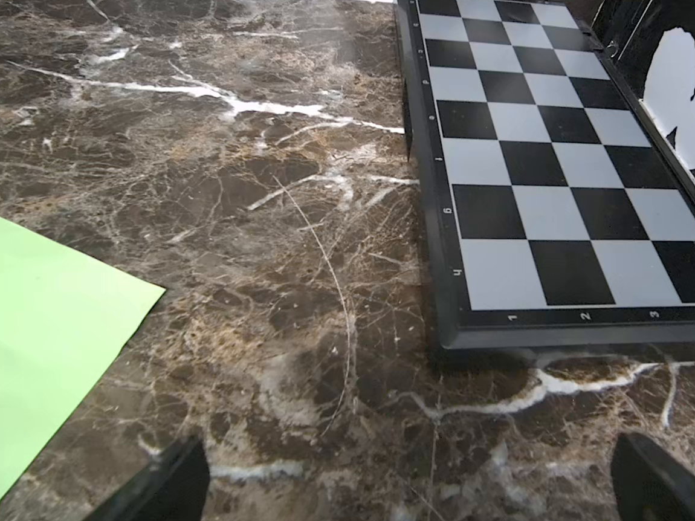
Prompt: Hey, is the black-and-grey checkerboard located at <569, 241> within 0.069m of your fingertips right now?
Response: no

